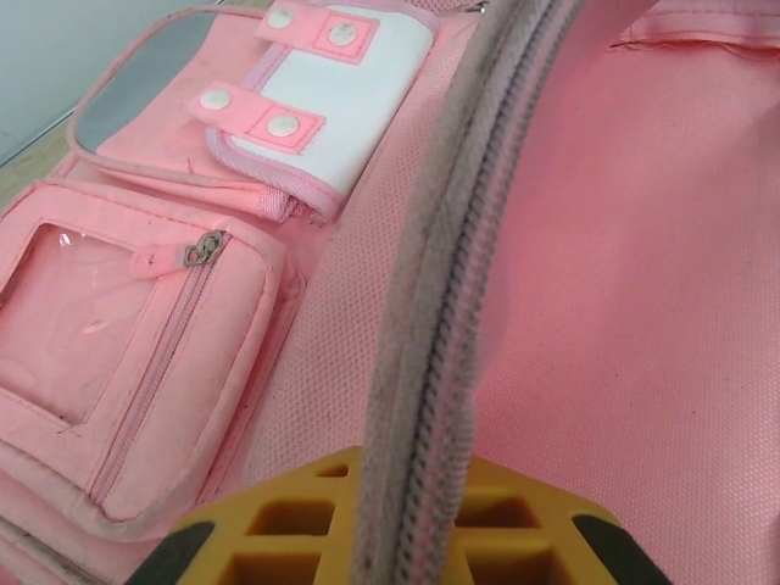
Operator: If x were measured rightward from the left edge, which of the bag located at <609, 244> and the image centre would have the higher x, the object or the centre?
Robot: The object.
Operator: Once the photo is flipped top to bottom, which side of the frame holds the bag located at <609, 244>, left or right?
Robot: Right.
